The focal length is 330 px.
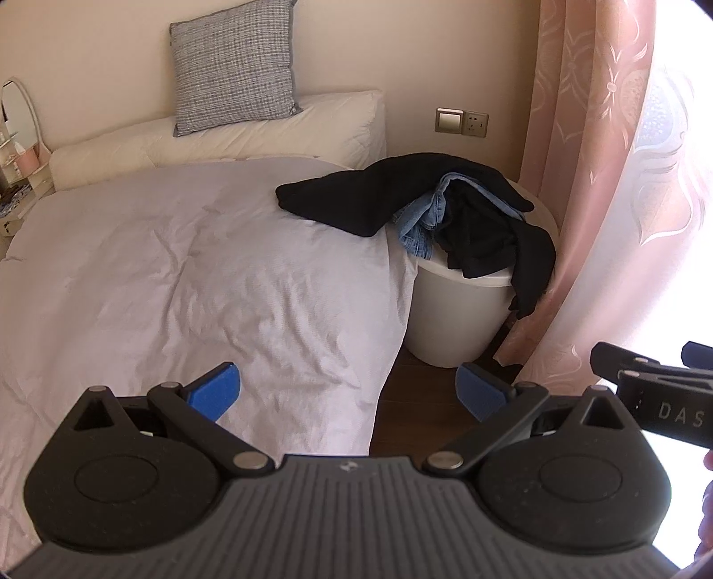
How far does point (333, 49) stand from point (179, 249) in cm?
67.6

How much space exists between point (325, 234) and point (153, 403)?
59.3 cm

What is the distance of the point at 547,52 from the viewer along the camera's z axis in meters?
0.532

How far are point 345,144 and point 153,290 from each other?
583 mm

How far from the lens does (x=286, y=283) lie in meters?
0.576

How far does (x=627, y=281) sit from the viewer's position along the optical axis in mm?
423

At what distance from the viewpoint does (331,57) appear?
2.533 feet

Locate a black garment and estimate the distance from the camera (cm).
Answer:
[357, 201], 69.2 cm

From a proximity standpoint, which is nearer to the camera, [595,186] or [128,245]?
[595,186]

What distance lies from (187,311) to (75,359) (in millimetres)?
271

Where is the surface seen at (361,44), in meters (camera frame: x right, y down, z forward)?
(0.027, -0.668, 0.735)

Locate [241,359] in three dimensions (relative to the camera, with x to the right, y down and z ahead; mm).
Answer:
(-185, 124, 521)

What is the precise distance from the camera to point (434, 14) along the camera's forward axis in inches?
25.24

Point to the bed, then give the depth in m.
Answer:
(187, 267), 0.624 m

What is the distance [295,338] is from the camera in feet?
1.776

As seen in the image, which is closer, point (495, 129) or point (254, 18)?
point (254, 18)

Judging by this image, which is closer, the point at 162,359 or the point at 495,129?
the point at 162,359

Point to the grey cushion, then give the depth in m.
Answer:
(232, 67), 0.690 m

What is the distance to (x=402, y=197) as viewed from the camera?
0.661 meters

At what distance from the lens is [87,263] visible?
0.602 m
